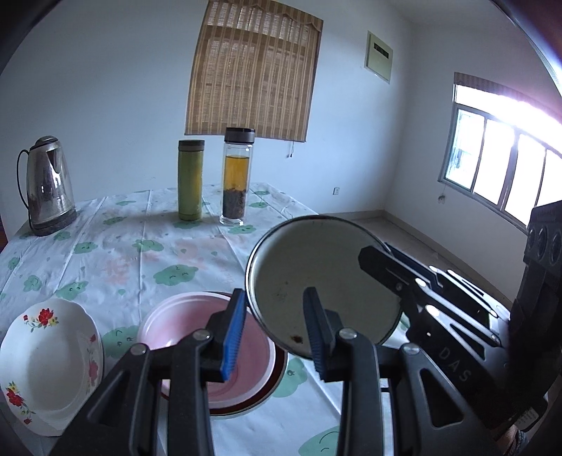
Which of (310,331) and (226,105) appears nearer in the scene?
(310,331)

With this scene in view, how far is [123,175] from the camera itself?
53.05 inches

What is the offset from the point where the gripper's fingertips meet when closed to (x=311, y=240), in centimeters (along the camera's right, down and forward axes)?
(2.8, -3.4, 2.8)

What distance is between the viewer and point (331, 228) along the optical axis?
158 mm

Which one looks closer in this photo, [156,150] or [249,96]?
[156,150]

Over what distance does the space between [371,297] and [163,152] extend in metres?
1.771

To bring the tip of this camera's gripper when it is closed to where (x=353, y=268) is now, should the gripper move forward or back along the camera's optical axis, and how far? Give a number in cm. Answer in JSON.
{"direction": "forward", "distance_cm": 2.2}

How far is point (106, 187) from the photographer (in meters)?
1.310

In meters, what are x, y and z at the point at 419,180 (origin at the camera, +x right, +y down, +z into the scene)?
(2.116, -0.864, 2.539)

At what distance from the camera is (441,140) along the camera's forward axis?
2071 millimetres

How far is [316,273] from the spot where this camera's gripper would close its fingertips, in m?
0.043

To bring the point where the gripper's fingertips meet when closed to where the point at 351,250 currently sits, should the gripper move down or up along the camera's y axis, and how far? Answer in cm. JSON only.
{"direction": "up", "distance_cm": 2.7}

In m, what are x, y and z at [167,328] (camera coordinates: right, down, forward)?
(-0.099, 0.082, 0.169)

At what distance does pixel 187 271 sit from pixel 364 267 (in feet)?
0.888

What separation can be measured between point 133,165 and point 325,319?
181.7 cm

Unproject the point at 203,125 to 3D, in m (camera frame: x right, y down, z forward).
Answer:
(-0.583, -0.948, 1.524)

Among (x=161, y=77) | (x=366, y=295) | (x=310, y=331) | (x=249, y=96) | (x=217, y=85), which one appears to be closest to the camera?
(x=310, y=331)

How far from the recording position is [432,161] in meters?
2.282

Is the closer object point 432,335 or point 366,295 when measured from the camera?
point 432,335

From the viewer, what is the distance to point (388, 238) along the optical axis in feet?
8.171

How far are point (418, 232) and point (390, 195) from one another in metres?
0.755

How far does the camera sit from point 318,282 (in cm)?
15.8

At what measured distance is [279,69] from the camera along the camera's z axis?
1504 millimetres

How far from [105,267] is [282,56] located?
2.110 metres

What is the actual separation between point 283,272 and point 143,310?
20.7cm

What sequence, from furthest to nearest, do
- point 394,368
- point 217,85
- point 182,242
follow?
point 217,85 > point 182,242 > point 394,368

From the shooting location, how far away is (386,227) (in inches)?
111.85
